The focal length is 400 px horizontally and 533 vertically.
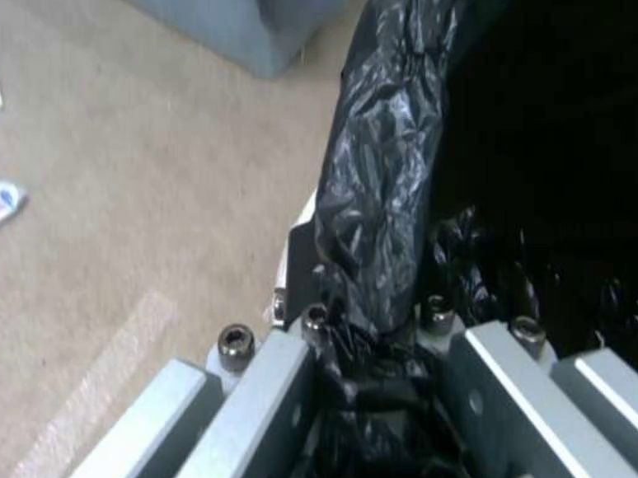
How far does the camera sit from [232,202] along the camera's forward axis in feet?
1.934

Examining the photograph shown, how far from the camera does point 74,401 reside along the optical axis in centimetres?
44.8

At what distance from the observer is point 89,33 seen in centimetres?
74.9

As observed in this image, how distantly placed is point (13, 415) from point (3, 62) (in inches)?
20.92

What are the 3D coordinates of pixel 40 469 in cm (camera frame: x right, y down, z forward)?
(-29.5, 18.4, 41.6)

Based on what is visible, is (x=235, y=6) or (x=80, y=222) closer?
(x=80, y=222)

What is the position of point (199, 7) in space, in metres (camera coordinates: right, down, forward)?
(-0.209, -0.305, 0.688)

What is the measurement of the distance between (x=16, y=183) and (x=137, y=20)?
1.116 feet

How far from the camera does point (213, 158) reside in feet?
2.054

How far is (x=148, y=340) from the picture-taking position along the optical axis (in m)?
0.486

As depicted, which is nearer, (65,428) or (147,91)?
(65,428)

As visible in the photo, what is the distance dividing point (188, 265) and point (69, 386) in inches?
6.80

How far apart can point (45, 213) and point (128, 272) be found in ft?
0.521

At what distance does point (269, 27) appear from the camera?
0.597 m

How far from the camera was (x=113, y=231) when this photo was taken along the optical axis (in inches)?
21.88

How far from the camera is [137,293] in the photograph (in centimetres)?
51.5

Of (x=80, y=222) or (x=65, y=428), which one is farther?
(x=80, y=222)

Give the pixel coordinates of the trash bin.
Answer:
(379,192)
